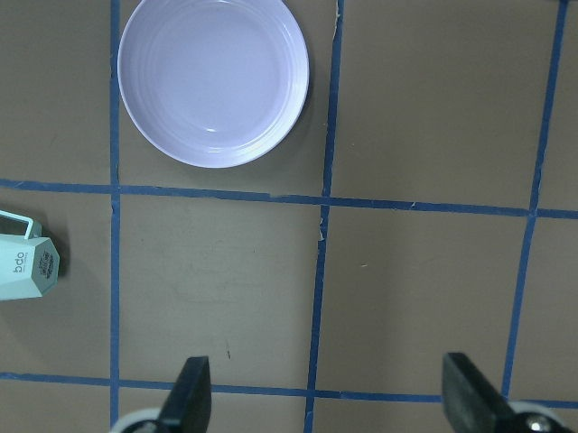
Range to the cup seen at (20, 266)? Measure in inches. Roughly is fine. About 17 inches.
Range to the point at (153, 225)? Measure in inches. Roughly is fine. About 19 inches.
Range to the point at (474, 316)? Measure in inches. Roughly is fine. About 20 inches.
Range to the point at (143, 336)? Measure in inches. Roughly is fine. About 20 inches.
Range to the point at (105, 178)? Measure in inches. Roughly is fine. About 19 inches.
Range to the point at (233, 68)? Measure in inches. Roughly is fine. About 18 inches.
